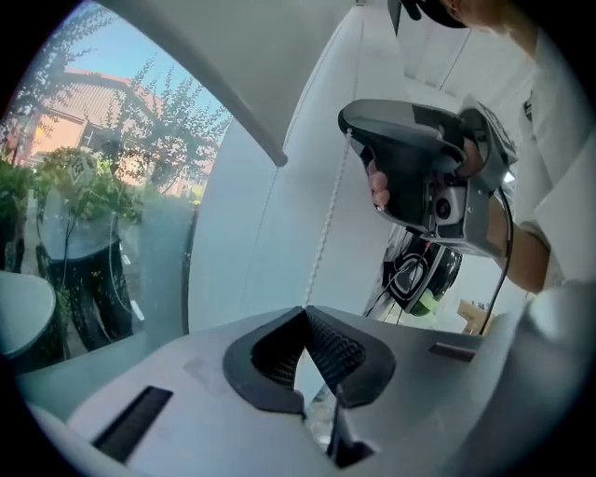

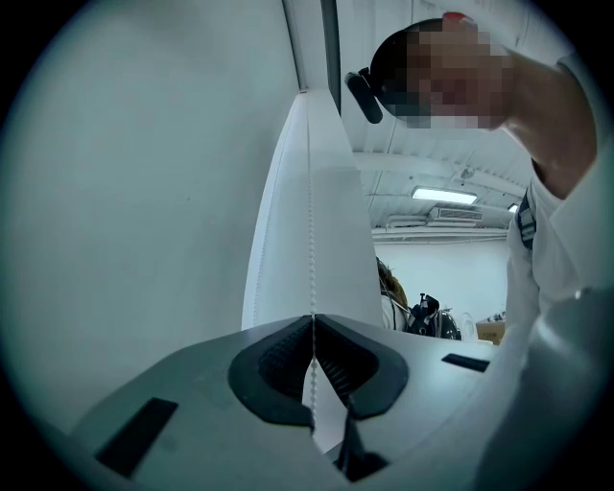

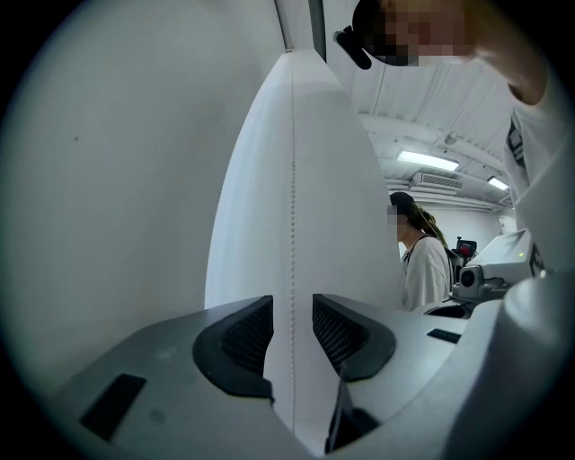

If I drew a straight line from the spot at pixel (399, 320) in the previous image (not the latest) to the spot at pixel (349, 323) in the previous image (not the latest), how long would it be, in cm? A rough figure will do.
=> ~59 centimetres
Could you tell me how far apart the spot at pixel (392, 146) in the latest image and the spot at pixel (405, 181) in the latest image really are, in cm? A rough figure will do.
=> About 95 centimetres apart.
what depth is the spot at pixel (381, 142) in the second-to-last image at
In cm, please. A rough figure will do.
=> Looks like 121 centimetres.
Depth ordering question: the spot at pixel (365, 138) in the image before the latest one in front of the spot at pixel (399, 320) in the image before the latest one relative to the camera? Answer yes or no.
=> No.
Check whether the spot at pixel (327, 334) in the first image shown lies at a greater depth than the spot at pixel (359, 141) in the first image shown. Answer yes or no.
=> No.
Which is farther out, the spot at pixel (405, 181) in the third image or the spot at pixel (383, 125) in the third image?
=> The spot at pixel (405, 181) in the third image is the more distant one.
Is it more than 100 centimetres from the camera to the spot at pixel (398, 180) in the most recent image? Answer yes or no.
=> Yes.
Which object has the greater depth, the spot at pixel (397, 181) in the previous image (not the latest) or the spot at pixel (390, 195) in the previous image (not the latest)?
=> The spot at pixel (390, 195) in the previous image (not the latest).
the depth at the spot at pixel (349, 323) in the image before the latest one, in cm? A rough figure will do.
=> It's roughly 9 centimetres from the lens.
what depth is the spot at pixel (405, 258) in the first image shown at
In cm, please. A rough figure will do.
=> Looks like 48 centimetres.
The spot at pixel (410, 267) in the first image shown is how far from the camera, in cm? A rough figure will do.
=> Its depth is about 46 centimetres.
